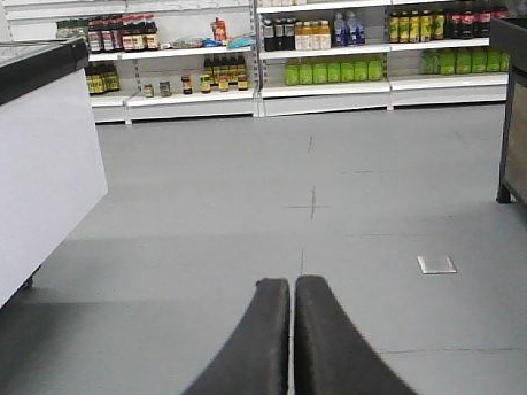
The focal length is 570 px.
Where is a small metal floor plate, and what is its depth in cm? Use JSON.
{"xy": [432, 264], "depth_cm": 197.4}
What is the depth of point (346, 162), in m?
3.00
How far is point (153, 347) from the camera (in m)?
1.65
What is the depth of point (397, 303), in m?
1.77
